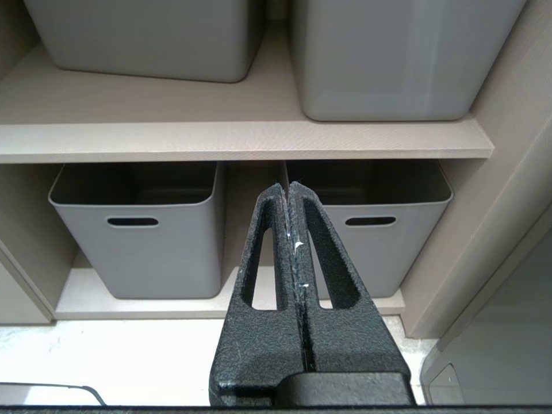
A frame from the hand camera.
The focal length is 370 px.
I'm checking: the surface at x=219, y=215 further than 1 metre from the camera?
No
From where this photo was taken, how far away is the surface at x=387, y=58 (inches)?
17.6
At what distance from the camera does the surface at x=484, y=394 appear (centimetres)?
53.1
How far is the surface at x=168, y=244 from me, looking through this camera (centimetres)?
62.0
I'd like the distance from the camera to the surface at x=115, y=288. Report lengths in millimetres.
725
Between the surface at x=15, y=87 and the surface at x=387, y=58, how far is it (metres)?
0.550
